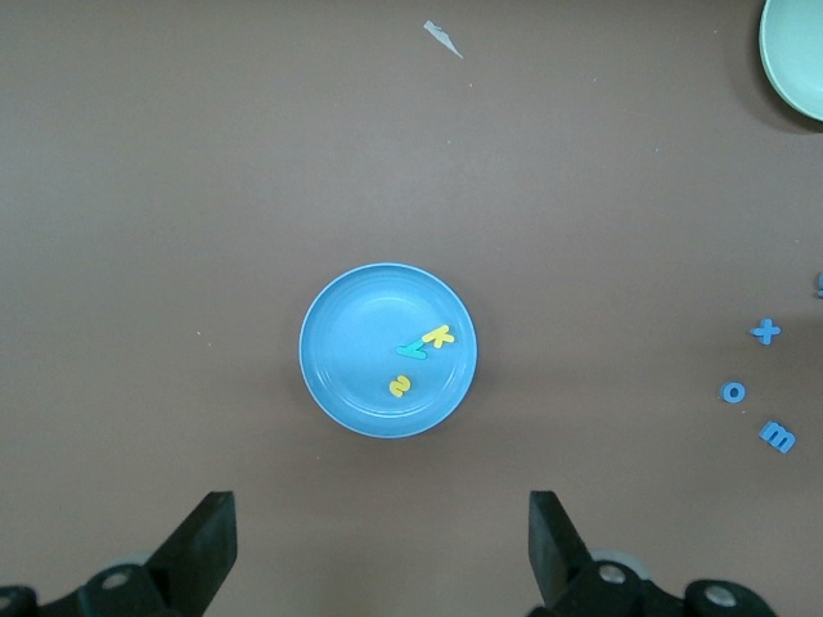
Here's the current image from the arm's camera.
Question: Up or down relative to the camera picture to get the arm pointing at the blue plate @ <376, 309>? Tell me briefly.
Answer: Up in the wrist-cam view.

Question: Is the blue plate @ <376, 309> positioned to the left or right of the gripper in this frame? Tell me briefly.
Answer: Should be left.

Question: What is the forward (approach-axis) distance from the jaw tips to the blue plate @ <376, 309>? (in mm) Tell me briefly.
Answer: About 407 mm, forward only.

